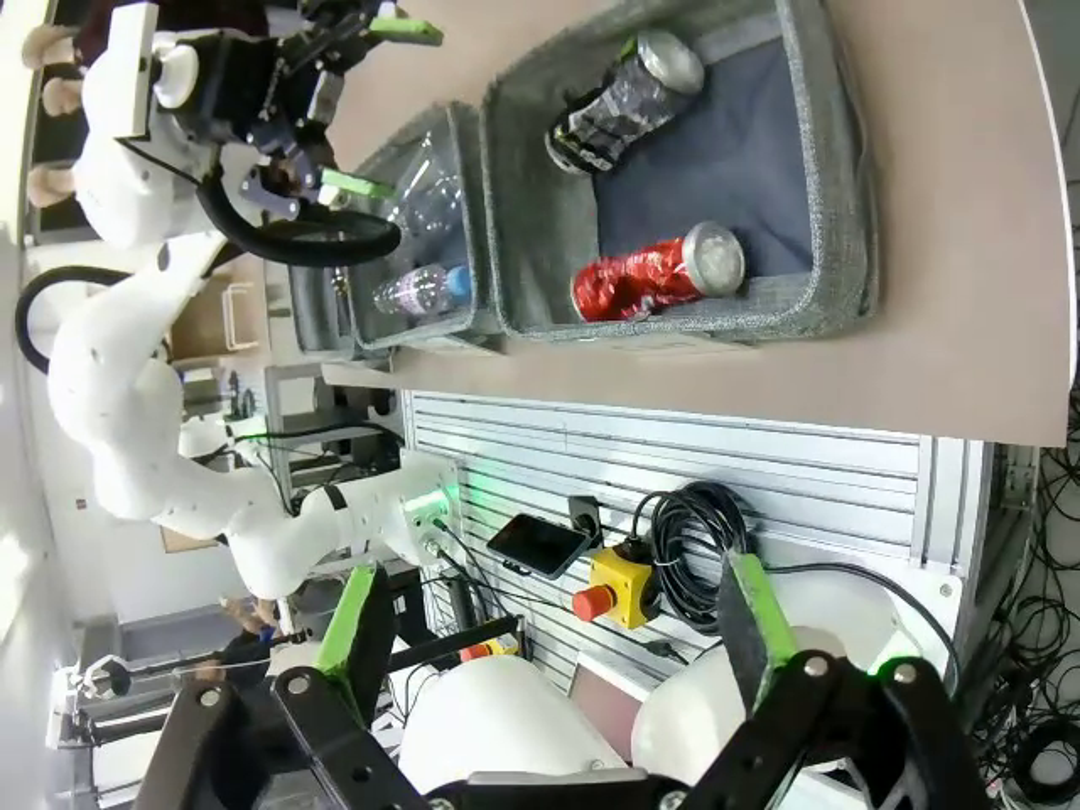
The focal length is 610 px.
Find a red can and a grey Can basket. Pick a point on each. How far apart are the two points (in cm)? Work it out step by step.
Red can: at (699, 265), depth ≈ 36.6 cm
Grey Can basket: at (545, 215), depth ≈ 51.2 cm
Offset in the image plane ≈ 12.4 cm
Depth offset = 51.2 - 36.6 = 14.6 cm
Straight-line distance = √(offset in the image plane² + depth offset²) = √(12.4² + 14.6²) = 19.2 cm
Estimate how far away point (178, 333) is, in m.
2.352
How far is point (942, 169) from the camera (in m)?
0.277
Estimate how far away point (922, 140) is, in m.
0.282
